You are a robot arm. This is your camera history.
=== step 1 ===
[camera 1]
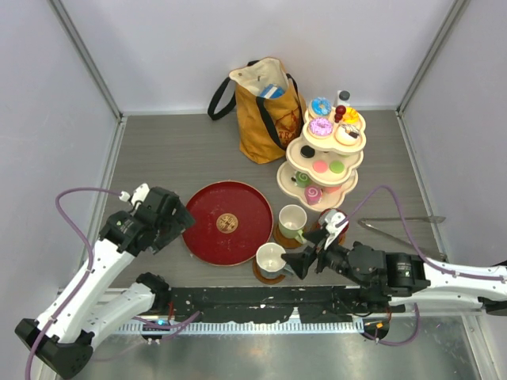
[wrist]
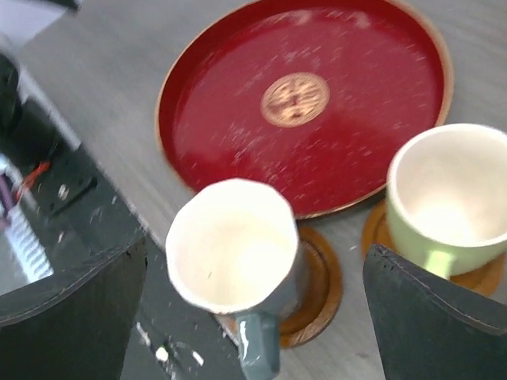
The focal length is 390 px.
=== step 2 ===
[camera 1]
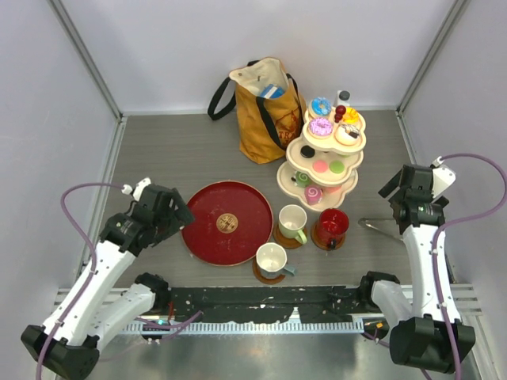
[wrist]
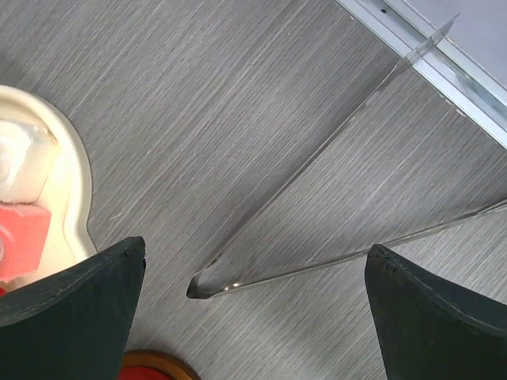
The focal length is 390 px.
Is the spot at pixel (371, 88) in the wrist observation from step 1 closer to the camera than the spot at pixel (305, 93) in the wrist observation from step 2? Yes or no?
No.

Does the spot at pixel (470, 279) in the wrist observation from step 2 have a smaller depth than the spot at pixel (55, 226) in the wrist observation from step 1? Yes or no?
Yes.

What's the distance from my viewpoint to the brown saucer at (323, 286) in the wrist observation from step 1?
12.4 in.

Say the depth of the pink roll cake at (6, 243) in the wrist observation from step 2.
11.4 in.

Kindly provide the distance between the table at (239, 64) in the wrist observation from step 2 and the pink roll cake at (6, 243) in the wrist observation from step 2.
8.8 in.

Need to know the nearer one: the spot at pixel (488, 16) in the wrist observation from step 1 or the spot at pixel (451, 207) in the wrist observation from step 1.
The spot at pixel (451, 207) in the wrist observation from step 1.

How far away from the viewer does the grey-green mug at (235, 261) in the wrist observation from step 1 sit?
10.5 in.

